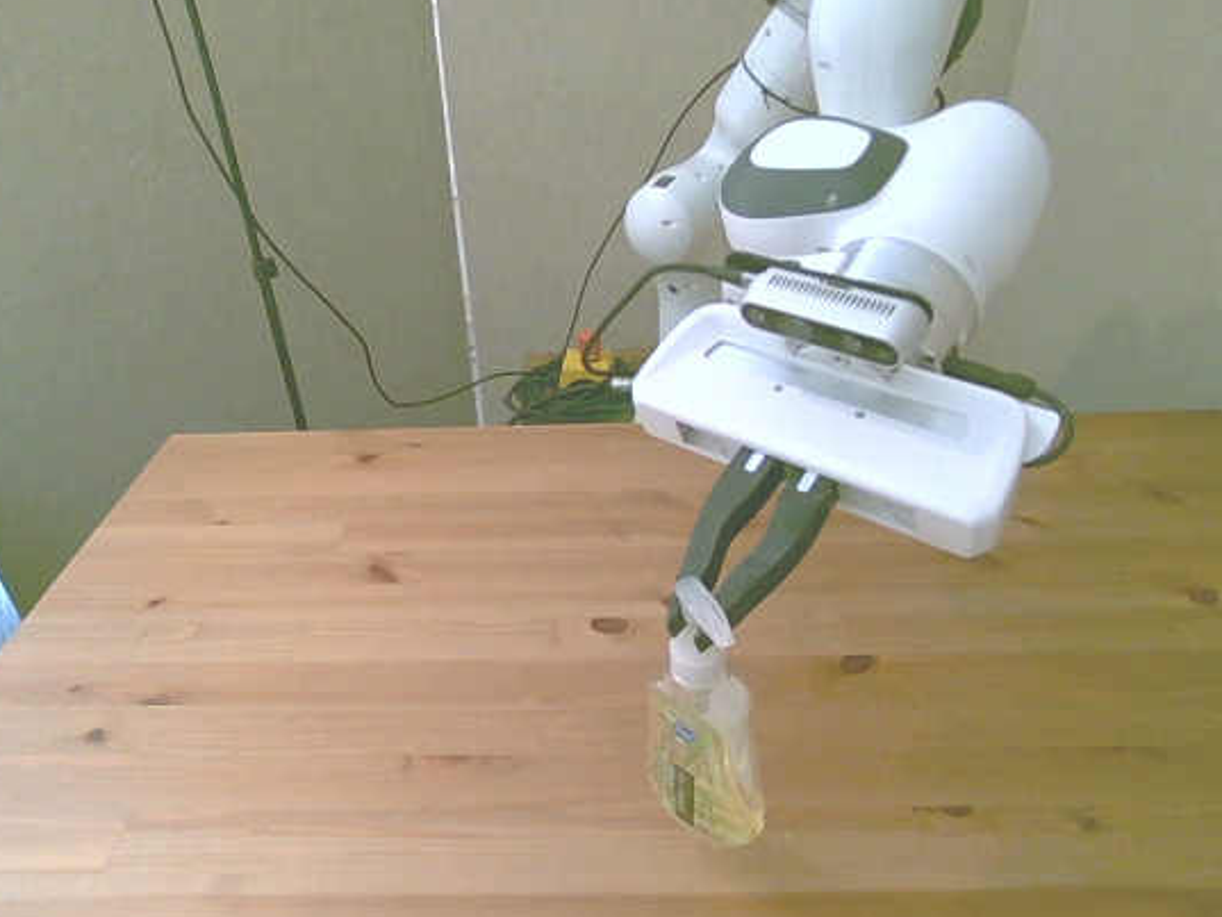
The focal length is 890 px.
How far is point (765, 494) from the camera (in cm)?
44.8
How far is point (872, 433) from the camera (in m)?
0.425
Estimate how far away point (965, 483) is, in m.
0.395
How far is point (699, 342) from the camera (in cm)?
49.0
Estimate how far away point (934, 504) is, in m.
0.396
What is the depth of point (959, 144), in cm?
47.2
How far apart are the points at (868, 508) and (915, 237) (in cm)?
13.9
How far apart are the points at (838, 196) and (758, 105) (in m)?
0.076
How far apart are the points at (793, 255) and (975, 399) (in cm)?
15.0
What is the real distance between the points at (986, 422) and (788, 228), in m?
0.162
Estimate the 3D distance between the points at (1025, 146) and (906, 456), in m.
0.196
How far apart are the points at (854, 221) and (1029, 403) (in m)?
0.133
